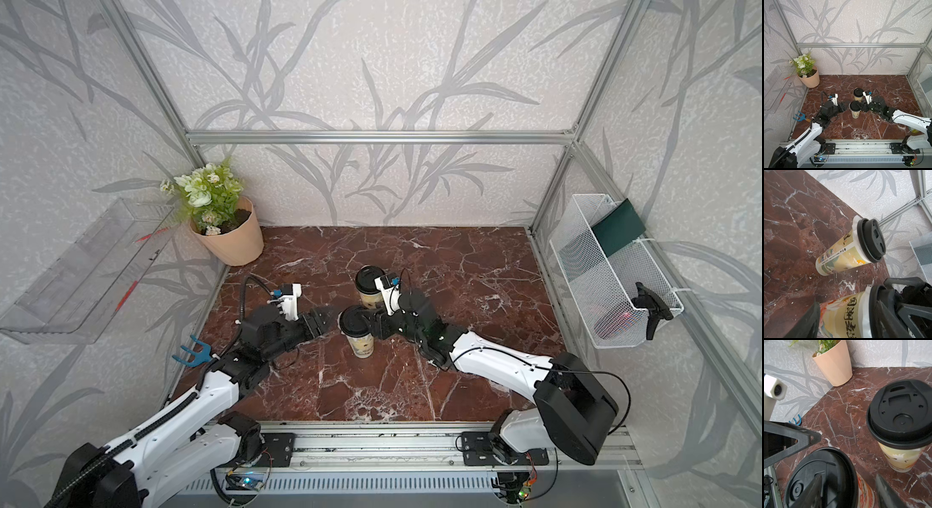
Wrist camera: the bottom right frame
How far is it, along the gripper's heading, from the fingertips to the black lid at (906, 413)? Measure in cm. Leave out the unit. 3.7
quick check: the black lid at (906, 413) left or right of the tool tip right
